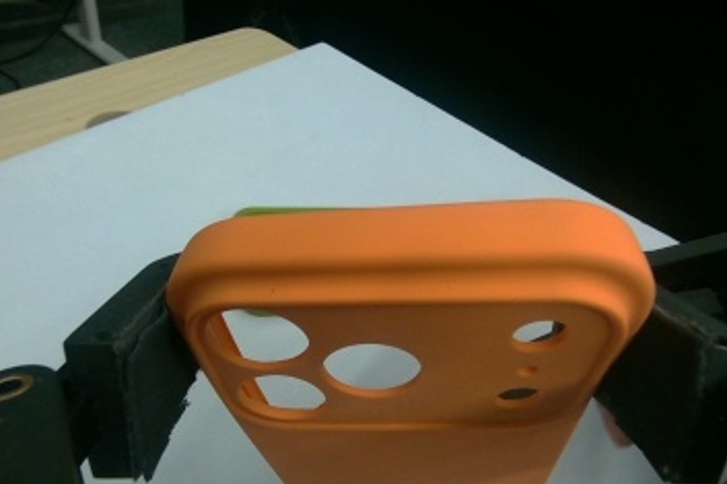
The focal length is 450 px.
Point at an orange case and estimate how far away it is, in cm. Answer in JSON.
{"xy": [425, 281], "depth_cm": 6.1}
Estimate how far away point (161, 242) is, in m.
0.269
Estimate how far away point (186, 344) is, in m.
0.083
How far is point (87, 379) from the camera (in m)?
0.066
